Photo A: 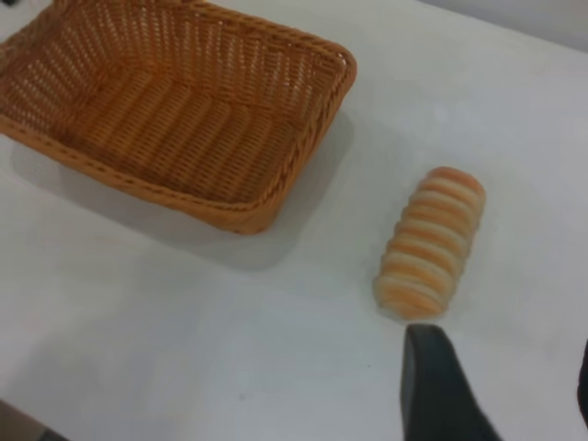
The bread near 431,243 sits 0.462 m from the camera.
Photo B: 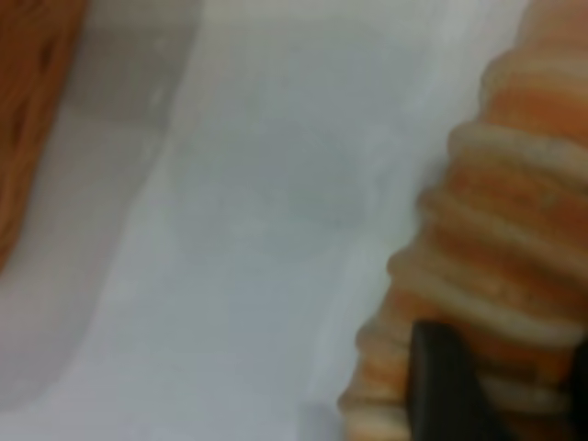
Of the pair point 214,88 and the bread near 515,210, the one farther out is point 214,88.
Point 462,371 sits 0.102 m from the camera.
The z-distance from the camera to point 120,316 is 0.170 m.
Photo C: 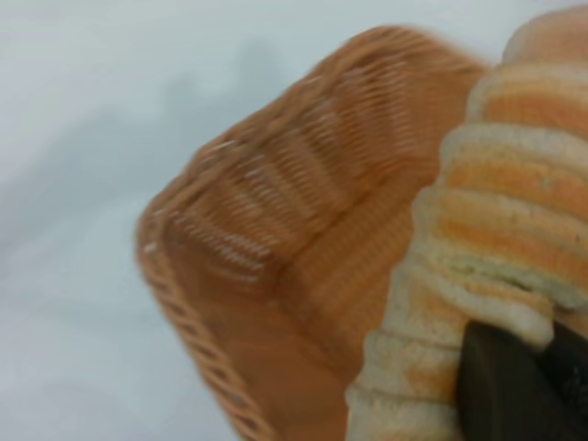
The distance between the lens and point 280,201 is 0.365 m.
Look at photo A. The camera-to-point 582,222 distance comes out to 0.513 m.
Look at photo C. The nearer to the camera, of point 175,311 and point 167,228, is point 175,311.
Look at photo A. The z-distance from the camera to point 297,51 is 0.520 m.
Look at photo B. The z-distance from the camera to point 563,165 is 0.114 m.
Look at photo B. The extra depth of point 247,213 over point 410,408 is 0.044 m.
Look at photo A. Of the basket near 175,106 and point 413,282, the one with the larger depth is the basket near 175,106.
